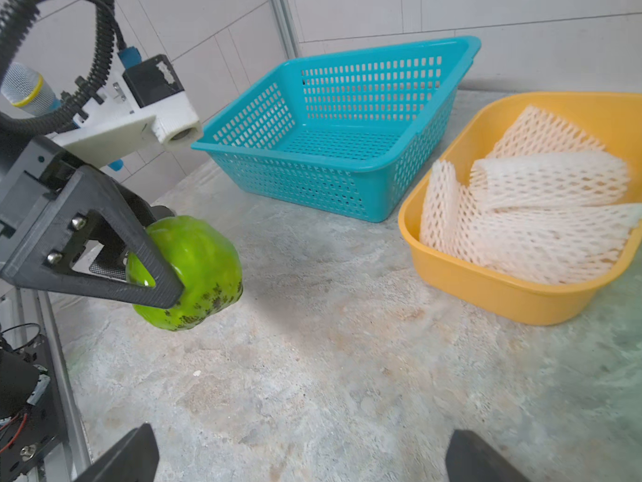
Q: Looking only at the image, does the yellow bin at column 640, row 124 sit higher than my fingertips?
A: yes
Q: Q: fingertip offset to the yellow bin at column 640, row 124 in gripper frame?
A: 31.8cm to the right, then 6.7cm up, then 25.9cm forward
